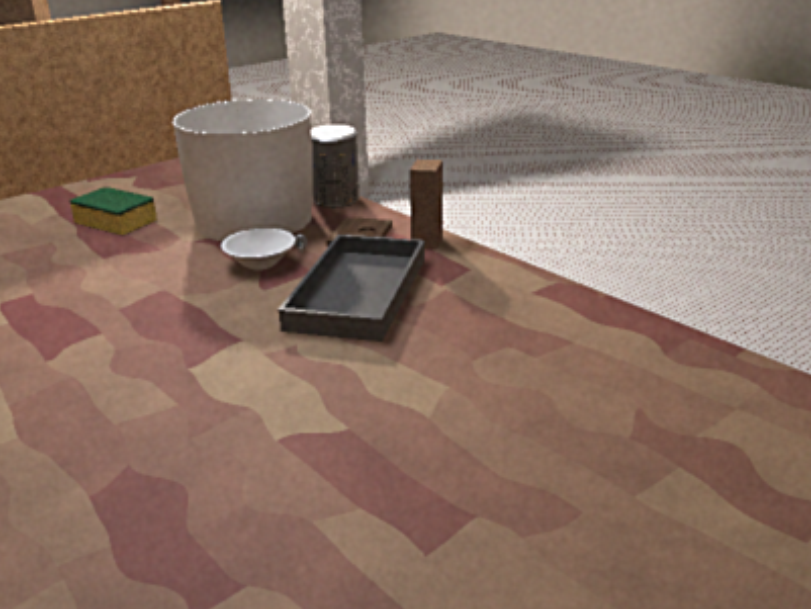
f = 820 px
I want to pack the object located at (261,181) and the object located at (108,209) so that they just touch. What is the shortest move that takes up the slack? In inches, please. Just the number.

2.2

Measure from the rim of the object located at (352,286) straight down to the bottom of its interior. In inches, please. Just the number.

0.9

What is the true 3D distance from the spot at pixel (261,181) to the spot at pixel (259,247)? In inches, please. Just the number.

3.5

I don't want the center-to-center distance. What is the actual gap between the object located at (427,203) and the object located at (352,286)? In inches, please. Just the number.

1.3

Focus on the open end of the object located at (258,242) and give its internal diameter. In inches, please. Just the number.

3.4

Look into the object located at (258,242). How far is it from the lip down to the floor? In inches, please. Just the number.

1.0

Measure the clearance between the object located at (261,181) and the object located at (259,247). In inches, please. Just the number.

1.0

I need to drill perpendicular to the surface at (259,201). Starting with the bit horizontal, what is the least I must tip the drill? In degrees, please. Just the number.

4

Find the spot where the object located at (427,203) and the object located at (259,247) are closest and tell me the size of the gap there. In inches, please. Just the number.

6.0

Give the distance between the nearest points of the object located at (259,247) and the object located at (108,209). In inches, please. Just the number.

7.5

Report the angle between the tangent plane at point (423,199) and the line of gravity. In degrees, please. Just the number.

0

